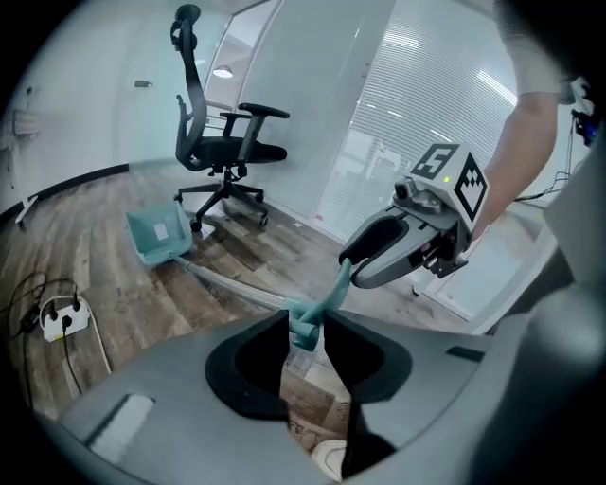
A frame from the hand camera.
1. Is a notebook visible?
No
2. Do you have the black office chair in sight?
Yes
3. Report the depth value at the surface at [246, 225]. [millimetres] Digits only.
846
